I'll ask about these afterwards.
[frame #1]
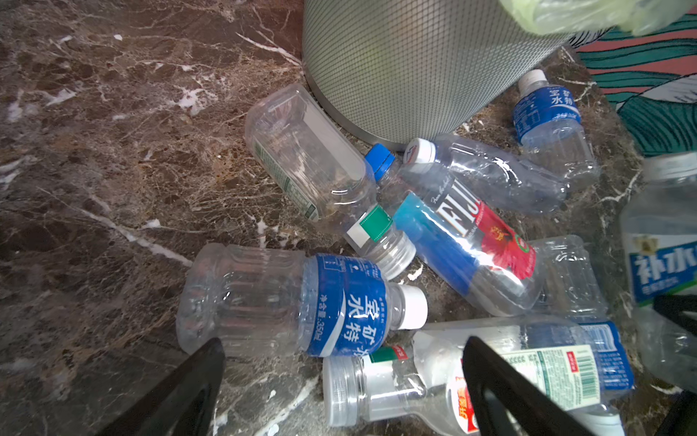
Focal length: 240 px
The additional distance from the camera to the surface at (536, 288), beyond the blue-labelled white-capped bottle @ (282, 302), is 5.6 centimeters.
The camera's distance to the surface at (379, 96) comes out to 22.1 centimeters.
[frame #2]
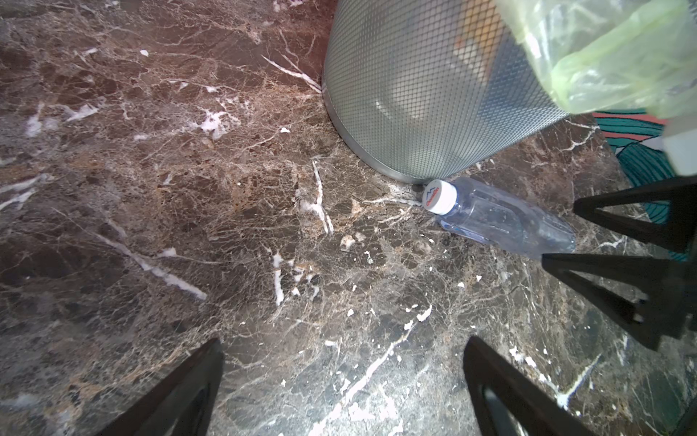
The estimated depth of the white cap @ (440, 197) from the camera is 24.1 centimeters.
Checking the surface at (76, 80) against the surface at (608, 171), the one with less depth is the surface at (76, 80).
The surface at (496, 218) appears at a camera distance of 24.5 centimeters.
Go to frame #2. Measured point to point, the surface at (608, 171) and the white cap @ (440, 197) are 46.0 centimeters apart.
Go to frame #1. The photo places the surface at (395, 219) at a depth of 21.9 centimeters.
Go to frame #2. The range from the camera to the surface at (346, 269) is 22.7 centimeters.
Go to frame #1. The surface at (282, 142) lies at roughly 18.4 centimeters from the camera.
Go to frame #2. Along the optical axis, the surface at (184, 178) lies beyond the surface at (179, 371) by 12.8 centimeters.
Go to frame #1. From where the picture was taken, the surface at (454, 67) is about 18.2 centimeters away.
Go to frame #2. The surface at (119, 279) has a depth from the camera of 16.9 centimeters.
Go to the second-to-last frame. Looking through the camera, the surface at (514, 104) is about 38.0 centimeters away.
